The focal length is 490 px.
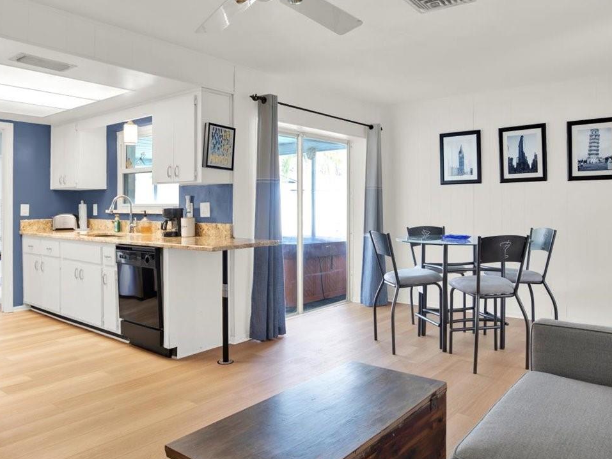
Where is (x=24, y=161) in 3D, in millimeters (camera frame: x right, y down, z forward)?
(-3127, -773, 5600)

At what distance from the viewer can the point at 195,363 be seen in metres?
3.78

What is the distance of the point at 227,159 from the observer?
4.21 meters

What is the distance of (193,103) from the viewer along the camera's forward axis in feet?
13.3

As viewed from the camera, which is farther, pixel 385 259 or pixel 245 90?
pixel 385 259

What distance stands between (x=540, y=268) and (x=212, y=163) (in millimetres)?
3277

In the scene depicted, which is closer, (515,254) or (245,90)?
(515,254)

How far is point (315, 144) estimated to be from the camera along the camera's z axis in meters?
5.47

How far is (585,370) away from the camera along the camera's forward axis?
1965 millimetres

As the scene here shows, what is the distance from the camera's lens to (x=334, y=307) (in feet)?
18.6

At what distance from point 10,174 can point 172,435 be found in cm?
420

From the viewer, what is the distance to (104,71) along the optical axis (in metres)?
3.54

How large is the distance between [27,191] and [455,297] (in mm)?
4926

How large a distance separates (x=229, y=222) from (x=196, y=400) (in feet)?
5.49

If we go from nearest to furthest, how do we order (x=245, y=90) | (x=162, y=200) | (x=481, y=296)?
1. (x=481, y=296)
2. (x=245, y=90)
3. (x=162, y=200)

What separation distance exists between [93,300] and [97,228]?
1.45 m

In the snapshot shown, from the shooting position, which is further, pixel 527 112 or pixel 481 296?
pixel 527 112

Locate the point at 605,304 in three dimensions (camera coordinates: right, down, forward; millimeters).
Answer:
(2740, 680, 4381)

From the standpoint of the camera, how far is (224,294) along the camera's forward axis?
379 centimetres

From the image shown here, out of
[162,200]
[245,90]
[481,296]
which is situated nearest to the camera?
[481,296]

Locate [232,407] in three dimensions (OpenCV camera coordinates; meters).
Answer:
(-0.42, 1.02, 2.92)

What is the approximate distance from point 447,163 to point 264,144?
220 cm

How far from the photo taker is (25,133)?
18.4 ft
